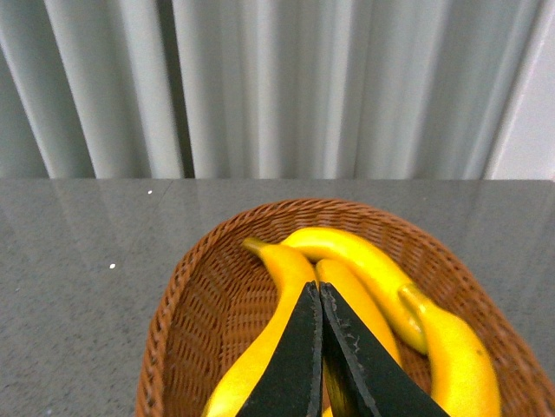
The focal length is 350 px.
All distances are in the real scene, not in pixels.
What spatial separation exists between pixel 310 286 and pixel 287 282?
218 millimetres

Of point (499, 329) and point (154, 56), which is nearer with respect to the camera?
point (499, 329)

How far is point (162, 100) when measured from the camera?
542 millimetres

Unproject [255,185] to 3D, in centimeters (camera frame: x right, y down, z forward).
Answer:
(-3.9, -4.6, 59.3)

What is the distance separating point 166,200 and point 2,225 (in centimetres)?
22.3

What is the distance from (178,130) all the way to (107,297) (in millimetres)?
329

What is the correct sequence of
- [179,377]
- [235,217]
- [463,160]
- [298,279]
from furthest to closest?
1. [463,160]
2. [235,217]
3. [298,279]
4. [179,377]

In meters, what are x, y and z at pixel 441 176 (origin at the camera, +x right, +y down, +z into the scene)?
(0.307, -0.067, 0.643)

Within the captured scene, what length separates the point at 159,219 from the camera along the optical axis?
492 millimetres

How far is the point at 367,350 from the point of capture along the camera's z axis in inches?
2.74

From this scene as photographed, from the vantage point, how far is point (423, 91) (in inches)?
21.77

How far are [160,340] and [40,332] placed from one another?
0.543ft

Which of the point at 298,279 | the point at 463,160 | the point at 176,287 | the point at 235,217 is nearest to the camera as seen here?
the point at 176,287

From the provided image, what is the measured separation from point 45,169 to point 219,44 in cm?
39.2

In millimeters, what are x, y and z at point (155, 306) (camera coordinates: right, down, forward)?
(-123, 94, 347)

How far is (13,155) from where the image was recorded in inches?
23.69

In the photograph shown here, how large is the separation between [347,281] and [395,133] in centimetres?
37.3

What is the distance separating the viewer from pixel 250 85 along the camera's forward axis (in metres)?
0.549

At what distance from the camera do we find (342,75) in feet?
1.733

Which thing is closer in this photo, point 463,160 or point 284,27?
point 284,27

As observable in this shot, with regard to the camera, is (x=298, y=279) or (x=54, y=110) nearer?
(x=298, y=279)

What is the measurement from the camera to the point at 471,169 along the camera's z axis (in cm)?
62.8

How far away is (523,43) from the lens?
1.676 feet
